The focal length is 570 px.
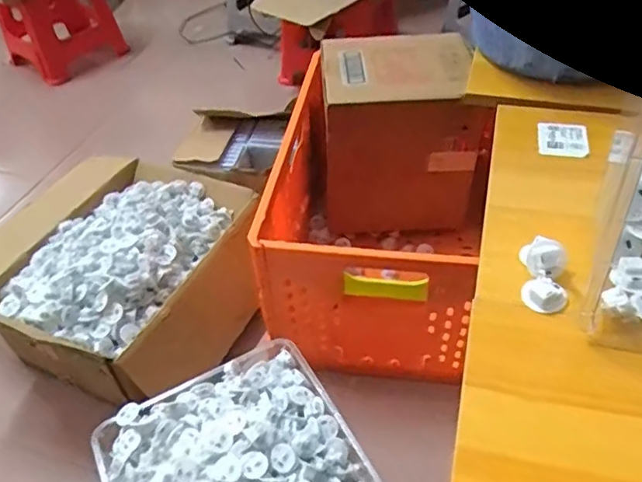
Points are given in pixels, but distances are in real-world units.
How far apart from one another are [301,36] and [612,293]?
1.45 meters

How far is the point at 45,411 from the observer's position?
1.03 metres

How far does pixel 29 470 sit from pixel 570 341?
1.03 m

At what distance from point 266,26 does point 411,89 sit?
3.104 feet

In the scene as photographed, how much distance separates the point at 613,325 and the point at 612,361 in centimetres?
3.3

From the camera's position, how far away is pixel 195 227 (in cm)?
105.3

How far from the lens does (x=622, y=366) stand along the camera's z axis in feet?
1.33

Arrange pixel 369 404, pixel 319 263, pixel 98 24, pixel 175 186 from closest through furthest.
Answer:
pixel 319 263
pixel 369 404
pixel 175 186
pixel 98 24

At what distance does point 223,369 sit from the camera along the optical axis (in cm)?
83.3

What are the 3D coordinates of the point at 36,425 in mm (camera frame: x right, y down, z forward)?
(-514, 334, 1036)

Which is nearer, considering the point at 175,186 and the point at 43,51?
the point at 175,186

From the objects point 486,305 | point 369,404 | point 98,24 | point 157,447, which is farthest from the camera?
point 98,24

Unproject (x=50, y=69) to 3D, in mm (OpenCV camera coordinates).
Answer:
(-870, -550, 1839)

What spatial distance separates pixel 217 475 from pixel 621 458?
0.47 m

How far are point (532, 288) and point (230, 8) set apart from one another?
170.0 centimetres

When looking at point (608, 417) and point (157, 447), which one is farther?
point (157, 447)

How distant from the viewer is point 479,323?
439mm

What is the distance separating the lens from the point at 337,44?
113.2 cm

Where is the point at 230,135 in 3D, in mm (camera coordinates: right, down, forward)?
(-207, -241, 1314)

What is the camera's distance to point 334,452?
0.75 meters

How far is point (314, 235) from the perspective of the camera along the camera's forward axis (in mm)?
1271

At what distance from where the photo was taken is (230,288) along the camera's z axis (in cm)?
107.8

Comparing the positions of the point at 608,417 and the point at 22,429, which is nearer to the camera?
the point at 608,417
